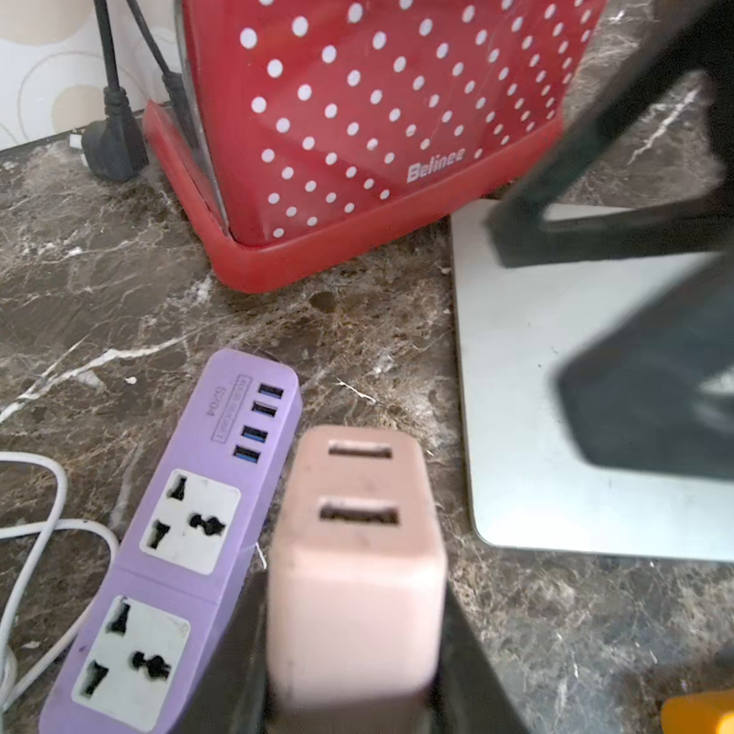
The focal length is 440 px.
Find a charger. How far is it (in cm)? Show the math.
Pixel: (356, 585)
Edges: (268, 569), (445, 577)
Apparent size = sqrt((445 - 268)^2 + (577 - 569)^2) = 177 px
Physical size ≈ 2.4 cm
Distance = focal length * physical size / apparent size = 440 * 2.4 / 177 = 6.0 cm
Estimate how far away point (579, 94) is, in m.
0.392
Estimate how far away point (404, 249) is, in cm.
30.3
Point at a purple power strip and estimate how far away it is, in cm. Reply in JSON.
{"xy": [164, 601], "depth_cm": 17.6}
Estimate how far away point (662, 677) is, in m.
0.193
